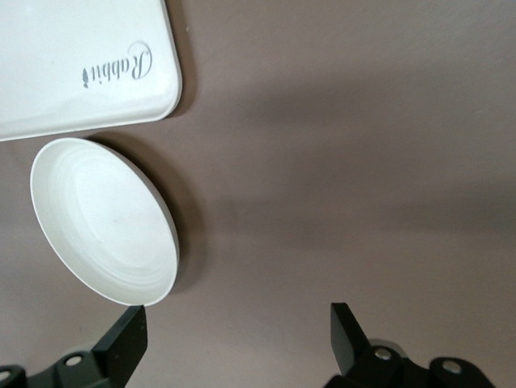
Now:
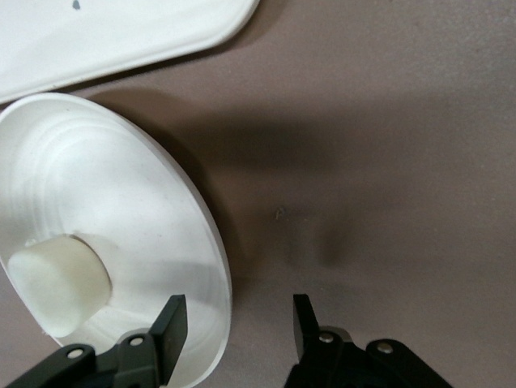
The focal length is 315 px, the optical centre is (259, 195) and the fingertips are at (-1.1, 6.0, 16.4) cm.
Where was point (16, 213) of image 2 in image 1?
[52, 211]
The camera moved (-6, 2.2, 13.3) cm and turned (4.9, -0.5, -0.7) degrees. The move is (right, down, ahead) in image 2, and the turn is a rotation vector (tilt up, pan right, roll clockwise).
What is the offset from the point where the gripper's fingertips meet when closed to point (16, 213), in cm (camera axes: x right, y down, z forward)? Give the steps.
In image 1: (52, 211)
Lens distortion: small
Without the rotation = (52, 211) rotated by (-4.9, 0.5, 0.7) degrees = (54, 235)
Shift in x = 54 - 16 = 38 px
Pixels from centre = 54 - 259 = -205 px
Depth = (focal length * move right - pixels from centre * move ahead) / shift = (315 * (-6) - (-205) * 13.3) / 38 = (-1890 - (-2726.5)) / 38 = 836.5 / 38 = 22.0 cm
Right of the camera: about -17.2 cm
Down from the camera: about 1.3 cm
From the fingertips = (right, down, depth) - fingertips = (-17.2, 1.3, 22.0) - (-1.1, 6.0, 16.4) = (-16.1, -4.7, 5.6) cm
Would closing now pinch that exact spot? no
